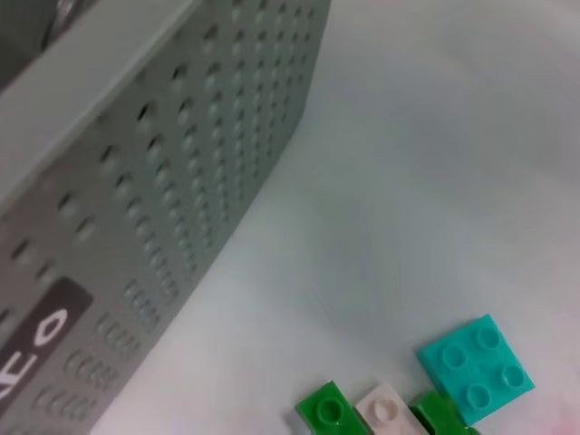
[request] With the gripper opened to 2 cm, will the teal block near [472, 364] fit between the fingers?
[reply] no
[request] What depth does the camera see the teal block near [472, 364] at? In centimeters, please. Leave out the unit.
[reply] 20.4
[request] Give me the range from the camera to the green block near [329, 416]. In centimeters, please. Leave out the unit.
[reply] 19.3
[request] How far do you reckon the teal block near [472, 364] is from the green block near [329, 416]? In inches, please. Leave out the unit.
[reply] 2.2
